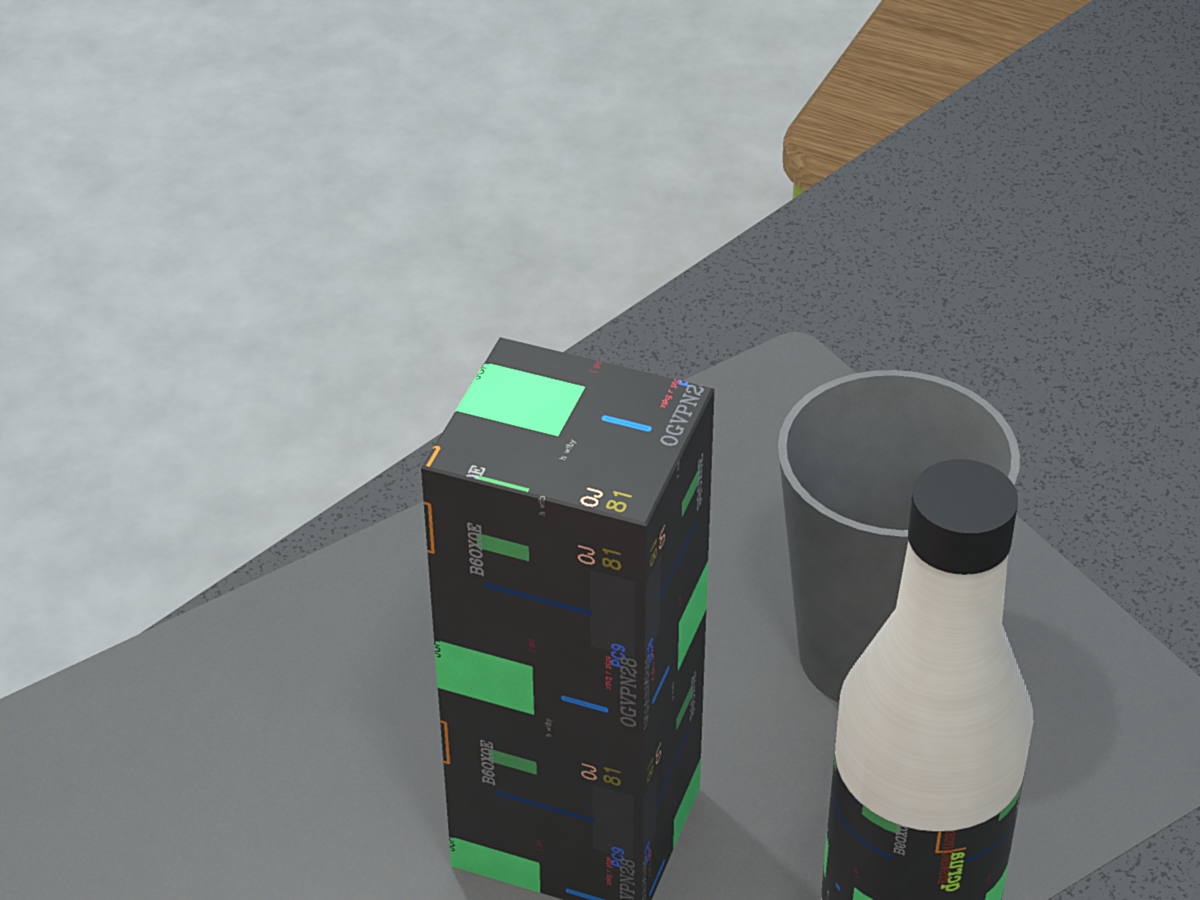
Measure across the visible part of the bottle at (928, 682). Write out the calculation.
Actual span ≈ 5.5 cm
Edges: (847, 675), (1027, 692)
Span in pixels = √((1027 − 847)² + (692 − 675)²) = 181 px
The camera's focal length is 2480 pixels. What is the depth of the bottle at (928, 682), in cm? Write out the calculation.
Distance from the camera = focal length × actual span / span in pixels = 2480 × 5.5 / 181 = 75.4 cm
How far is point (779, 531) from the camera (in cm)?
102.0
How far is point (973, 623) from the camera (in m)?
0.722
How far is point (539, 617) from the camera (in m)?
0.786
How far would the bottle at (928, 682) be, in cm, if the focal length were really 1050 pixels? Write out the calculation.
Distance from the camera = focal length × actual span / span in pixels = 1050 × 5.5 / 181 = 31.9 cm
